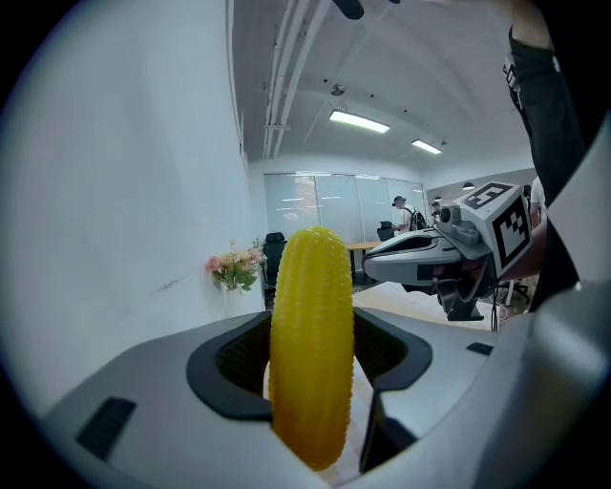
How much greater is the camera distance to point x=386, y=185 than to the corn cob at x=310, y=345 (meters)? Answer in JSON.
=> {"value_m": 3.298}
How far away does point x=323, y=322 sit from the point where this was shot (meters)? Answer in JSON.
=> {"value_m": 0.083}
Point x=267, y=142 to the corn cob at x=310, y=345, how far (meters)? Answer in JSON.
=> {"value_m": 2.656}
Point x=386, y=185 to point x=354, y=151, how far (meters)? Answer in JSON.
=> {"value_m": 1.229}
Where along the depth axis is point x=354, y=151, counting from the camera (meters)? Answer in JSON.
=> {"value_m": 3.053}
Between point x=413, y=149 and point x=391, y=336, what's the distance (meters)? Answer in JSON.
=> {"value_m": 5.348}
Of point x=267, y=142 and point x=413, y=149, which lies nearer to the camera? Answer in JSON.
=> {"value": "point x=267, y=142"}
Say the depth of point x=431, y=240. In meters, please. Answer in JSON.
=> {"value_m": 0.135}
